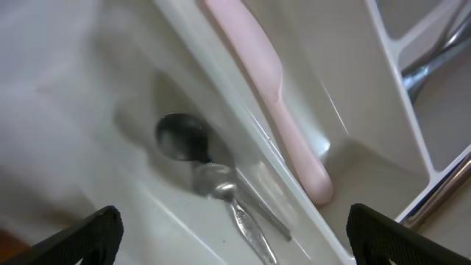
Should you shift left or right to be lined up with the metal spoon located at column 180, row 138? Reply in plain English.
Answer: Measured against the claw, the metal spoon located at column 180, row 138 lies left.
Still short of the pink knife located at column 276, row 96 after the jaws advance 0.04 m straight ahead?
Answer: yes
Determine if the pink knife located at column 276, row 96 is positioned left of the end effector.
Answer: no
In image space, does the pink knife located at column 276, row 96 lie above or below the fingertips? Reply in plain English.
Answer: In the camera image, the pink knife located at column 276, row 96 is above the fingertips.
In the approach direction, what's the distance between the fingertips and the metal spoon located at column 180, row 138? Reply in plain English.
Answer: The along-axis distance from the fingertips to the metal spoon located at column 180, row 138 works out to 5.6 cm.
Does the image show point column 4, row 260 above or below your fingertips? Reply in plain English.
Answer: Point column 4, row 260 appears below the fingertips in the image.
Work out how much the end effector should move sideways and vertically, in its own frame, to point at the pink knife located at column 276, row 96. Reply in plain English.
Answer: Aligning the claw with the pink knife located at column 276, row 96 in the gripper's own frame takes 2.7 cm to the right and 2.4 cm up.
